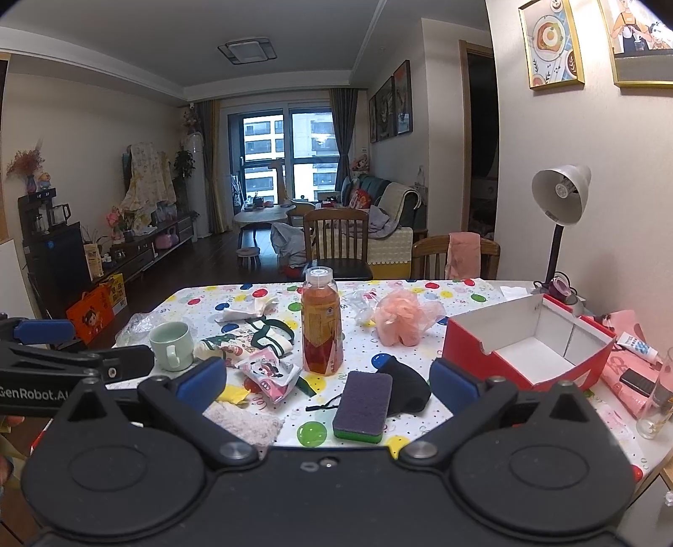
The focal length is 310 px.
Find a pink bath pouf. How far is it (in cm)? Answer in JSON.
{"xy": [400, 316], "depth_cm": 57.3}
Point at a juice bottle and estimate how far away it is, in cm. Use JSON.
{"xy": [321, 322], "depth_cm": 49.3}
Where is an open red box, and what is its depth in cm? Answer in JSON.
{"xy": [527, 346], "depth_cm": 55.4}
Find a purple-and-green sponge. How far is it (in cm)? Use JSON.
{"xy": [363, 406], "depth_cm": 40.8}
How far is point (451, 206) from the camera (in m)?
2.231
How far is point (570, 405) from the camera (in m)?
0.072
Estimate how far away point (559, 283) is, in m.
0.669
